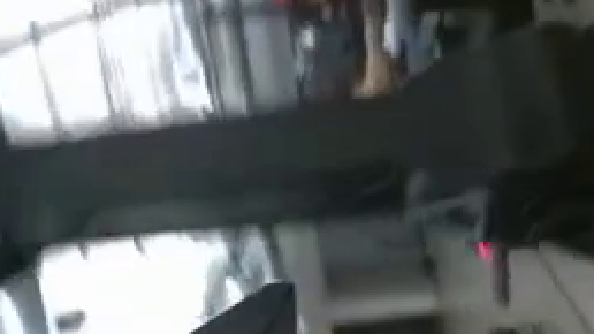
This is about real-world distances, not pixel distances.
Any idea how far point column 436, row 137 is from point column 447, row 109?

0.012 m

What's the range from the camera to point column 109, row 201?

0.293 m

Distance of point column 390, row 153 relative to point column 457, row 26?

0.634 m

